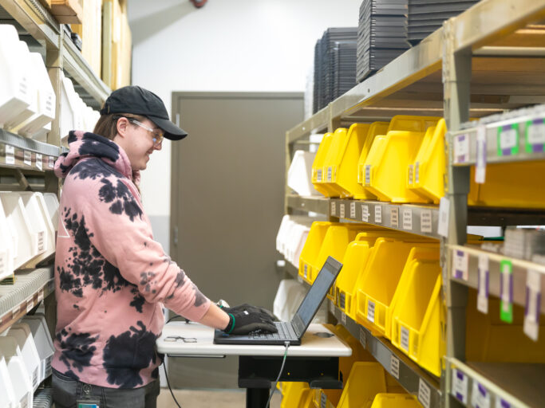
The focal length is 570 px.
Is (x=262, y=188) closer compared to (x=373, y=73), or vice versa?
(x=373, y=73)

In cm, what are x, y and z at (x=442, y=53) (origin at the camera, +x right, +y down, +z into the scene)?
(47, -42, 161)

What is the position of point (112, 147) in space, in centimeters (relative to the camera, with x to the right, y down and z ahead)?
(-60, -21, 214)

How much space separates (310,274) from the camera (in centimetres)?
305

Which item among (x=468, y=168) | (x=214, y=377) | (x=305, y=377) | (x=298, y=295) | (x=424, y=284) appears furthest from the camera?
(x=214, y=377)

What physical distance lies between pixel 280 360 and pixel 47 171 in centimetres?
137

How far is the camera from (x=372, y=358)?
9.56ft

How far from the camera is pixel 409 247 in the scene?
7.40ft

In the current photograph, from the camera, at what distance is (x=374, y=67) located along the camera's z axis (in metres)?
2.43

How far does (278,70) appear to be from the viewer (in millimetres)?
5490

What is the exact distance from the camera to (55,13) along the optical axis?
2410mm

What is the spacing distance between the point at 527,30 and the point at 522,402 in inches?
39.6

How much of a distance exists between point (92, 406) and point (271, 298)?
3458 millimetres

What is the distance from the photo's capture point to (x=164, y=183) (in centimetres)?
545

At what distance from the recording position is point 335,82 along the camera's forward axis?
375cm

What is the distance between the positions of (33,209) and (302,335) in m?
1.16

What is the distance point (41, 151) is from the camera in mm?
2149

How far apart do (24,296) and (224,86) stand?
390cm

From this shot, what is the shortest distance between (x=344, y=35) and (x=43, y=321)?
2619mm

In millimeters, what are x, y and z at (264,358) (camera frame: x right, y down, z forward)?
(-32, 617, 2279)

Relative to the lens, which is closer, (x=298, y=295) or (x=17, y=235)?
(x=17, y=235)

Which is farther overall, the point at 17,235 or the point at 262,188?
the point at 262,188

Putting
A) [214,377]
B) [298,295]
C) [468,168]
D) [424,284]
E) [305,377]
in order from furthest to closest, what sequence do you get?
1. [214,377]
2. [298,295]
3. [305,377]
4. [424,284]
5. [468,168]
